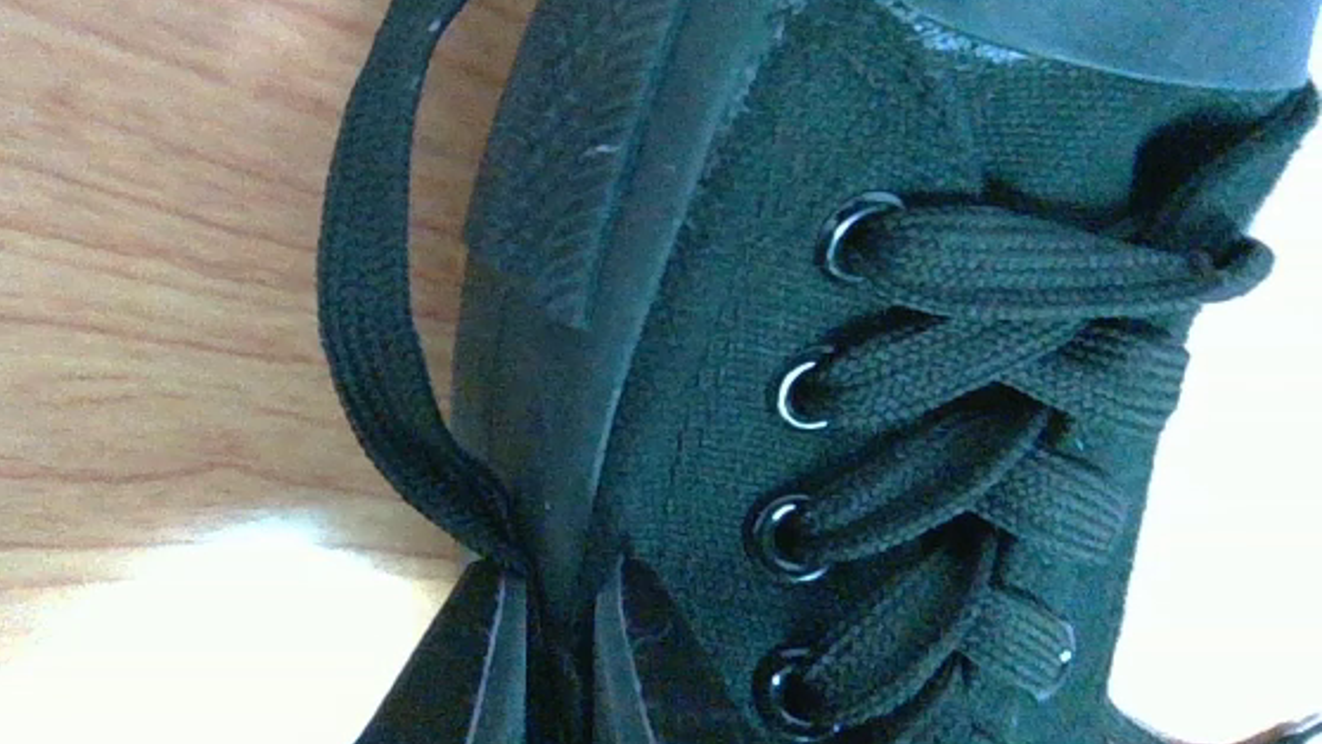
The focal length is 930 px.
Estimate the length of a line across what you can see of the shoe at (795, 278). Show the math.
Actual size ≈ 9.7 cm
Endpoints: (319, 275), (1258, 281)
Size in pixels = √((1258 - 319)² + (281 - 275)²) = 939 px
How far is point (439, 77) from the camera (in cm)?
10.7
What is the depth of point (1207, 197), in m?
0.096
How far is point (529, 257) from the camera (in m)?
0.082
